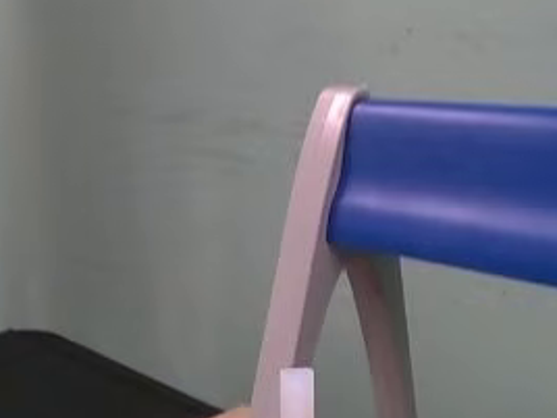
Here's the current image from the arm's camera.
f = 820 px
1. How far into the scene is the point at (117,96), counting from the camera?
approx. 119.5cm
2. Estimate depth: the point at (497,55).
approx. 74.5cm
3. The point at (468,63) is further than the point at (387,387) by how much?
approx. 31.8cm
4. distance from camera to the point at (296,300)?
approx. 37.8cm
